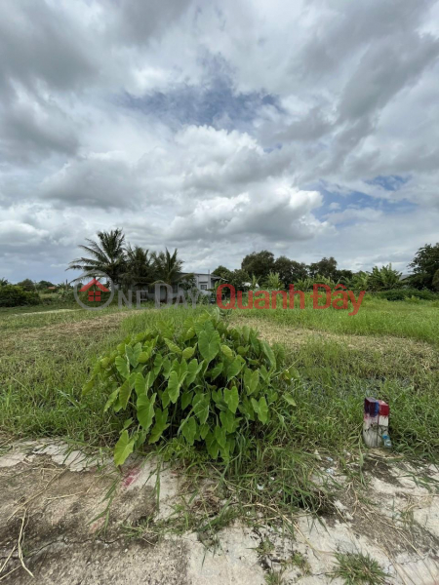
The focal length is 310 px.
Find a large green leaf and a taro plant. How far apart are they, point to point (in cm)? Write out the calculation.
Large green leaf: pixel (123, 448), depth ~ 207.1 cm
Taro plant: pixel (191, 385), depth ~ 231.8 cm
Difference in the image plane ~ 54.7 cm
Depth difference = 231.8 - 207.1 = 24.7 cm
Total distance = sqrt(difference in the image plane**2 + depth difference**2) = sqrt(54.7**2 + 24.7**2) = 60.0 cm
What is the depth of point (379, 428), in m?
2.43
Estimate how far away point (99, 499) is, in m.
1.95
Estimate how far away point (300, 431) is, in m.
2.57
